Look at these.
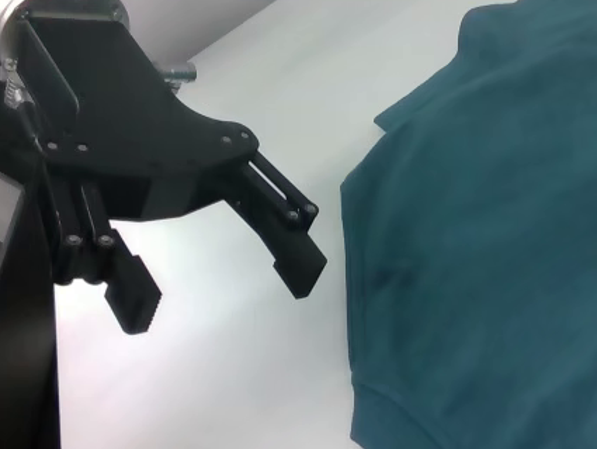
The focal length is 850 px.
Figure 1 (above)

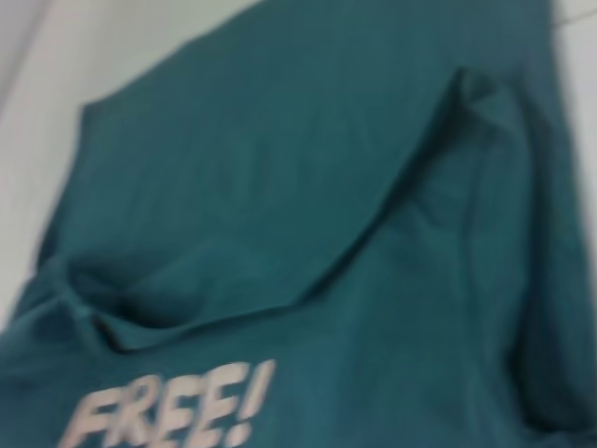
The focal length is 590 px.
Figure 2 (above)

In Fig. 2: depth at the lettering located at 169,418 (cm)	38.7
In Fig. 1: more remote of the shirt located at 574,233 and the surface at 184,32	surface at 184,32
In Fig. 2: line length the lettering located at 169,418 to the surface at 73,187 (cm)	35.2
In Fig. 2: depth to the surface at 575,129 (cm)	30.2
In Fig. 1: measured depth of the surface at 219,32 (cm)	78.4
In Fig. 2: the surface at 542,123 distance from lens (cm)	31.4
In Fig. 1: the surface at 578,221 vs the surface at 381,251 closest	surface at 578,221
